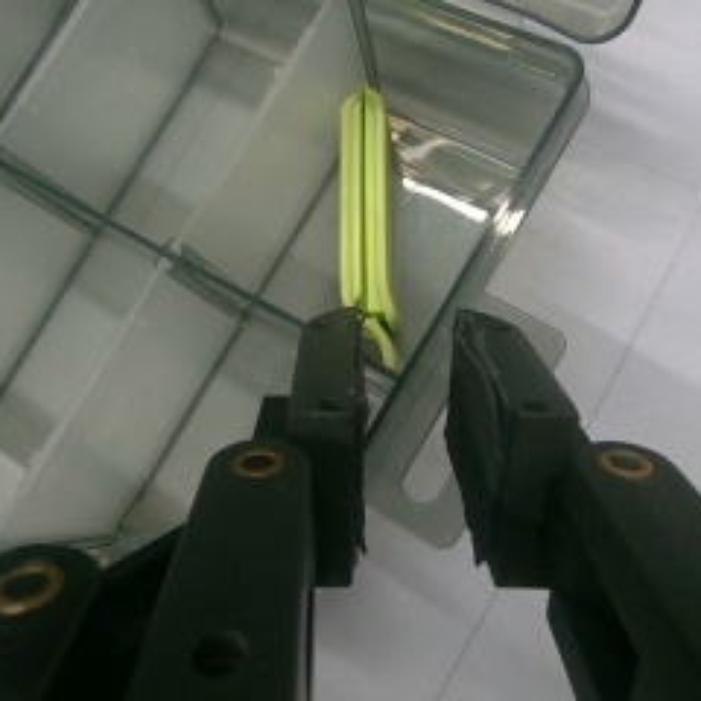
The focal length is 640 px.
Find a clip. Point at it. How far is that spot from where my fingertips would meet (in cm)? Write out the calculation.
Where the fingertips would meet: at (405, 387), depth ≈ 11.2 cm
Clip: at (369, 191), depth ≈ 13.9 cm
Forward = object depth − fingertip depth = 13.9 − 11.2 = 2.7 cm
Right of the fingertips ≈ -0.6 cm
Down from the fingertips ≈ -4.1 cm
Distance = √(forward² + right² + down²) = √(2.7² + (-0.6)² + (-4.1)²) = 4.9 cm
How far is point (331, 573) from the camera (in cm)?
8.1
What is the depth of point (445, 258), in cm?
14.7
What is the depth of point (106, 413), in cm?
12.1
